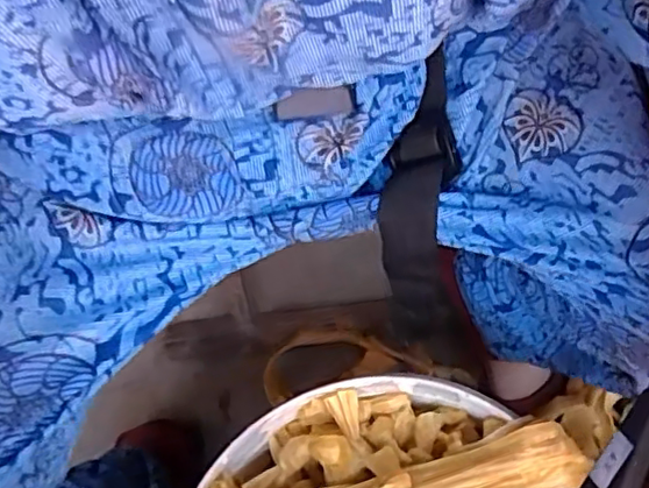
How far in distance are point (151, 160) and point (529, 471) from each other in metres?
0.264

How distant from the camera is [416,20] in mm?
263

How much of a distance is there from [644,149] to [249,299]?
474 mm

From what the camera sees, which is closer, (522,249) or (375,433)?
(522,249)

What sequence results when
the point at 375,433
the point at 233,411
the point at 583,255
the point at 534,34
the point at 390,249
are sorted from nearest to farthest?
1. the point at 583,255
2. the point at 534,34
3. the point at 390,249
4. the point at 375,433
5. the point at 233,411

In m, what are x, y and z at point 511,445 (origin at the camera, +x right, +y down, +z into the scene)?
(0.112, 0.121, 0.398)

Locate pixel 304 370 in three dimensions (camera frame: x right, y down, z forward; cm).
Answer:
(-1.7, 12.7, 70.1)

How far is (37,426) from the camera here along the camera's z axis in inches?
12.88

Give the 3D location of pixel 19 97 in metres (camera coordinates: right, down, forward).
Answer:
(-0.099, -0.047, 0.262)

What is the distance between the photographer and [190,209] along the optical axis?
0.343 metres

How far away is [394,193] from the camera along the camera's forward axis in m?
0.359

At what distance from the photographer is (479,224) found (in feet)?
1.129

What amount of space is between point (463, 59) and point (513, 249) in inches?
3.84

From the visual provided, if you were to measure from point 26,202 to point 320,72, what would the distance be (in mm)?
159

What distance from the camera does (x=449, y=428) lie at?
0.457 meters

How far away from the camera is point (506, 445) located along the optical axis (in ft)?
1.307

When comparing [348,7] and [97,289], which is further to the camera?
[97,289]

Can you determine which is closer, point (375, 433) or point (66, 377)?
point (66, 377)

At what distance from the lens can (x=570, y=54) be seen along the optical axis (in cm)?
33.6

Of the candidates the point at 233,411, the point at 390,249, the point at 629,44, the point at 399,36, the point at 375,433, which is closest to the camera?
the point at 629,44

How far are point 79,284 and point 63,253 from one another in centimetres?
1.9

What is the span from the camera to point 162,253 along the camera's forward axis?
0.364 m

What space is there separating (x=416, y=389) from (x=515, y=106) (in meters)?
0.200
